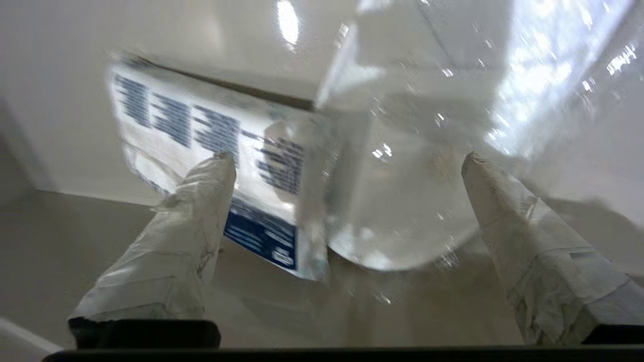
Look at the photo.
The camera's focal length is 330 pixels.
- Distance of the point at (387,63) from the lens, in inches?
- The camera is separated from the point at (387,63) by 6.6 in.
- Distance of the point at (599,27) from the lens, in inches?
- The camera is separated from the point at (599,27) by 5.1 in.
- Distance of the point at (213,89) from the lens, in inches?
- The camera is separated from the point at (213,89) by 8.0 in.
- Distance of the point at (493,27) from the lens, in inches?
- The camera is separated from the point at (493,27) by 5.6 in.
